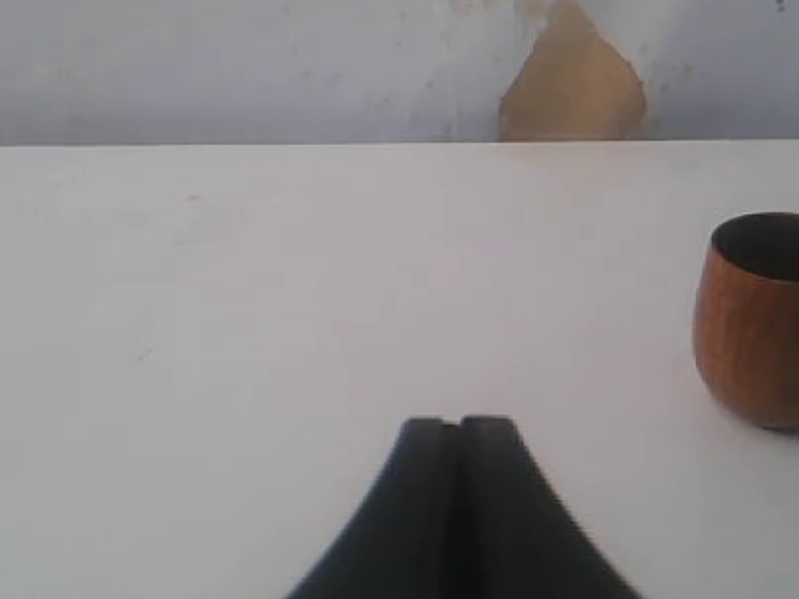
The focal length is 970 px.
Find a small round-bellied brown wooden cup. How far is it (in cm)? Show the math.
Position in the image: (786, 304)
Edges: (785, 213), (785, 429)
Apparent size = 429 - 213 = 216 px
Actual size ≈ 9.2 cm
Distance = focal length * actual size / apparent size = 970 * 9.2 / 216 = 41.3 cm
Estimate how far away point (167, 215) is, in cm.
62.3
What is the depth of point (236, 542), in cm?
37.8
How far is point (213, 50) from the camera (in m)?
0.708
